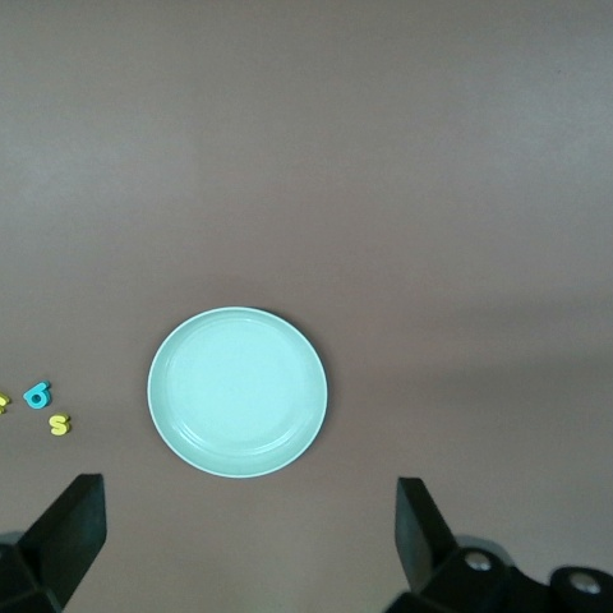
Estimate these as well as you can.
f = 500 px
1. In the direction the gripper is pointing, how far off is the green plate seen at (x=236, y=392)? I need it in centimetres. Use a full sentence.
Only counting the approach direction, the green plate seen at (x=236, y=392) is forward of the fingertip plane by 39.6 cm.
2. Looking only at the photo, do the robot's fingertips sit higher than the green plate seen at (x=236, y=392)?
No.
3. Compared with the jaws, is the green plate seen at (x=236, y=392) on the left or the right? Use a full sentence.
Relative to the end effector, the green plate seen at (x=236, y=392) falls on the left.
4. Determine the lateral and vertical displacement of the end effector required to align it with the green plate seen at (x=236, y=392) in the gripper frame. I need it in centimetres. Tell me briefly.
Move 4.4 cm to the left and 8.3 cm down.
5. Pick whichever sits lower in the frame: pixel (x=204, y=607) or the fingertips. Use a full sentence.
Pixel (x=204, y=607) is lower in the frame.
